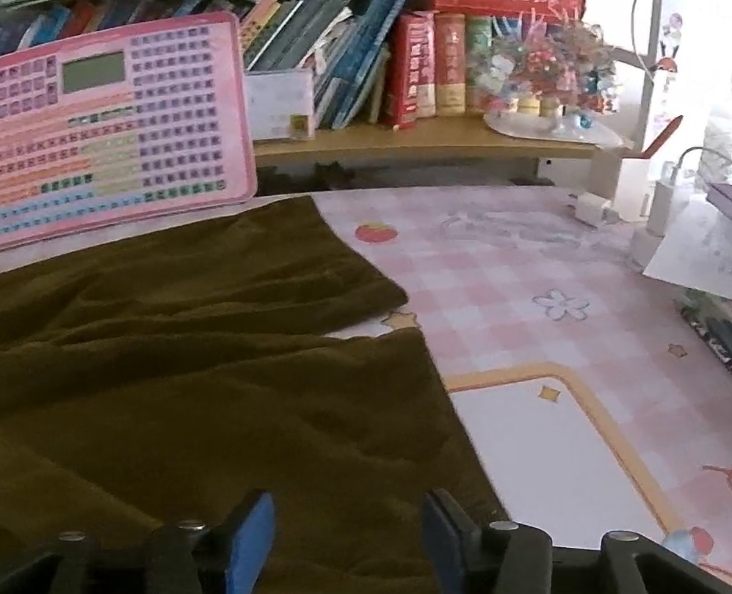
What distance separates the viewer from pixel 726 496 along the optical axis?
24.1cm

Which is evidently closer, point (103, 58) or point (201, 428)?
point (201, 428)

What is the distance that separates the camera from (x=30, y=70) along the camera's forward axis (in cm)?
46.8

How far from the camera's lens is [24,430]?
0.261 m

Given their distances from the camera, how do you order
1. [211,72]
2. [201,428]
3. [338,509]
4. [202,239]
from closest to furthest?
[338,509] < [201,428] < [202,239] < [211,72]

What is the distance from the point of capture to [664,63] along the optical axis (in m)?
0.545

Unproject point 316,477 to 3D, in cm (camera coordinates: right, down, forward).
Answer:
(-2.3, 8.5, 25.0)

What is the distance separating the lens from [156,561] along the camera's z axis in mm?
74

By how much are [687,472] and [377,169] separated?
1.598 feet

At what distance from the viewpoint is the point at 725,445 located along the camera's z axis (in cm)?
27.4

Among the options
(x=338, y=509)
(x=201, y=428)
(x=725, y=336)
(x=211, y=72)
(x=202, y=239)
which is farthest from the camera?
(x=211, y=72)

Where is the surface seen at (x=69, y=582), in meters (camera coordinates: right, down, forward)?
(-0.044, 0.041, 0.064)

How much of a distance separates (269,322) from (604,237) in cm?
34.2

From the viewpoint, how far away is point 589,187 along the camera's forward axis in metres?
0.552

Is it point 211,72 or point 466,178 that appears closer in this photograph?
point 211,72

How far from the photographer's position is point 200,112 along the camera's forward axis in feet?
1.719

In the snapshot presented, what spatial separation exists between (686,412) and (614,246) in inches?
9.01

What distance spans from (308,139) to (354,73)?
10.0cm

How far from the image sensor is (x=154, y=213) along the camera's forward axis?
521mm

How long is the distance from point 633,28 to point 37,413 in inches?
26.27

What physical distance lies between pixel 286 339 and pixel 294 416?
61 millimetres

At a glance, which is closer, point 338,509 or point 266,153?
point 338,509

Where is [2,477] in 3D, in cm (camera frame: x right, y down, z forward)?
(-17.9, 8.3, 21.5)
